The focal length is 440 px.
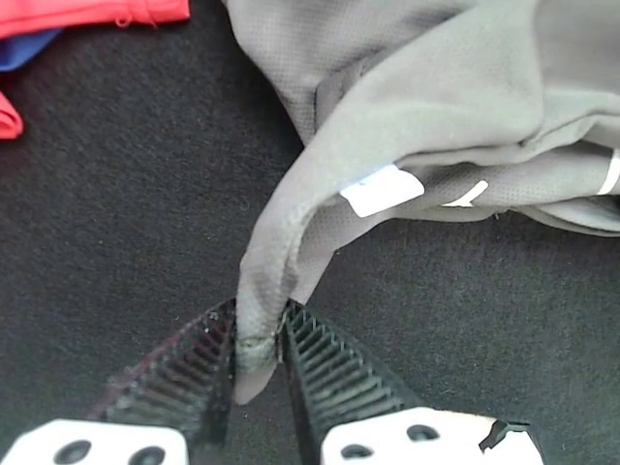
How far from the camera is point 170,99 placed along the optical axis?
0.17m

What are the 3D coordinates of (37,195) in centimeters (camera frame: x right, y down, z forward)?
(-10.8, -1.3, 18.2)

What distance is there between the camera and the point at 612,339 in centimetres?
19.6

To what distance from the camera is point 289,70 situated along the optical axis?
0.466 feet

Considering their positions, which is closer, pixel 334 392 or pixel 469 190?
pixel 334 392

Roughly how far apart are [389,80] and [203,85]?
0.238 ft

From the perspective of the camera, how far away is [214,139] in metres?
0.17

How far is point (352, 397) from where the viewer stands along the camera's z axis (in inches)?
3.37

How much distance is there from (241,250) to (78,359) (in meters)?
0.10

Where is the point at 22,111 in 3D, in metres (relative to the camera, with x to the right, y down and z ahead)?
(-0.106, -0.044, 0.169)

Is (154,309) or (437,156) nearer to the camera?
(437,156)

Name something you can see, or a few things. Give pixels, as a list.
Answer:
- small white tag (380, 190)

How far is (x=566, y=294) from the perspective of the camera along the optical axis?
0.625 feet

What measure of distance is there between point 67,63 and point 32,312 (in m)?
0.11

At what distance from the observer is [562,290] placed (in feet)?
0.62

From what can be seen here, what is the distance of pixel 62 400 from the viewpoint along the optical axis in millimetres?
220

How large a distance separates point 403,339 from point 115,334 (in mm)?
133

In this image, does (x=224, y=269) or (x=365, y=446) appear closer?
(x=365, y=446)
